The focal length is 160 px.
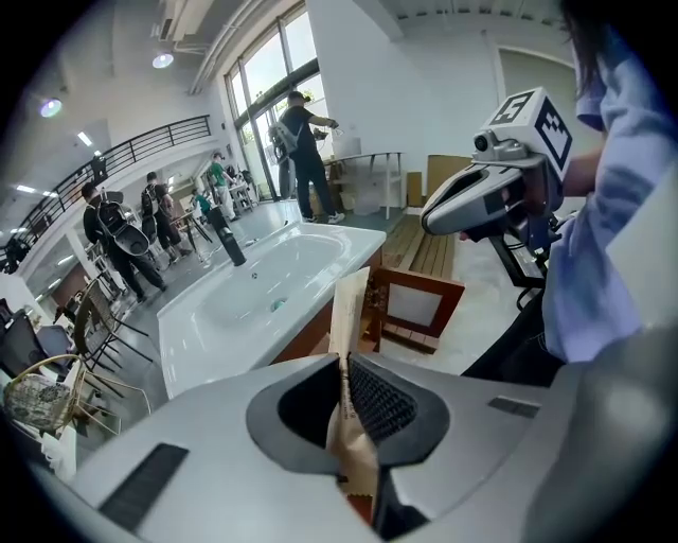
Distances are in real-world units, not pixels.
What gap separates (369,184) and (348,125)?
39.48 inches

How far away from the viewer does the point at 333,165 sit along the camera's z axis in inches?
84.73

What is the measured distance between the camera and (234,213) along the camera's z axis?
3652 millimetres

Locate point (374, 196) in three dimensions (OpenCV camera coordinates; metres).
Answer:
(0.465, -1.061, 2.063)

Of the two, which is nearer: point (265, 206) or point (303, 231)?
point (303, 231)

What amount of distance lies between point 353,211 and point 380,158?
799mm

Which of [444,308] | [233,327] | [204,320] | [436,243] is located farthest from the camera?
[436,243]

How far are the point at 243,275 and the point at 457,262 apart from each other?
1.776 meters

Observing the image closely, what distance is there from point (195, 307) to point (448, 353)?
47.54 inches

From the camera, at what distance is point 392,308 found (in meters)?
0.580

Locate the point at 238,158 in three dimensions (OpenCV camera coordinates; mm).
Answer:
(-2919, -3297, 3547)

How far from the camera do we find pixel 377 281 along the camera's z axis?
536 millimetres

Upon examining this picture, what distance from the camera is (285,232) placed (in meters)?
0.582

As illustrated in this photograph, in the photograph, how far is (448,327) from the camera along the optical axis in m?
0.938

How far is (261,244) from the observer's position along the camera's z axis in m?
0.529

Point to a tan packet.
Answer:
(351, 308)

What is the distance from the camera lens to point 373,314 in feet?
2.150

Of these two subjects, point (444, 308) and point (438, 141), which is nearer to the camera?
point (444, 308)
